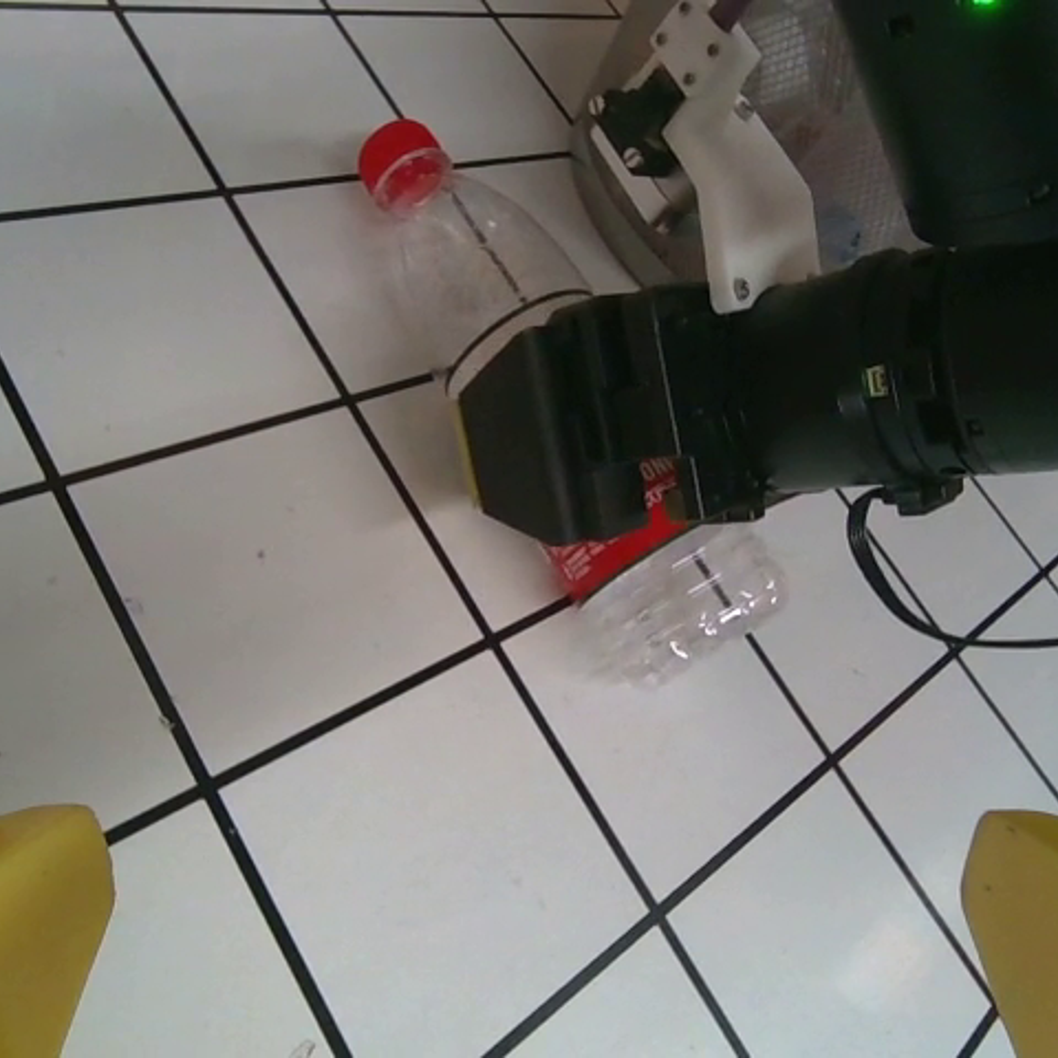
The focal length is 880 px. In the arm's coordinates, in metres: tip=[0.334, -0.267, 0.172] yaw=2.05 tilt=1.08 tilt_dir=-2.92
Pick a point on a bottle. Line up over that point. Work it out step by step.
Bottle: pixel (452, 241)
Where the gripper would land: (260, 980)
Offset right in the picture: about 0.027 m
Offset up in the picture: about 0.253 m
Picture right, in the arm's axes = (cos(yaw), sin(yaw)) = (cos(2.05), sin(2.05)) = (-0.461, 0.887)
Picture up, in the arm's axes = (-sin(yaw), cos(yaw)) = (-0.887, -0.461)
Move = offset right * picture right + offset up * picture up = 0.027 * (-0.461, 0.887) + 0.253 * (-0.887, -0.461) = (-0.237, -0.093) m
Goal = tip + move = (0.334, -0.267) + (-0.237, -0.093) = (0.097, -0.360) m
Length of the move = sqrt((-0.237)^2 + (-0.093)^2) = 0.255 m
Lined up before the move (within 0.02 m)? 0.255 >= 0.02, so no
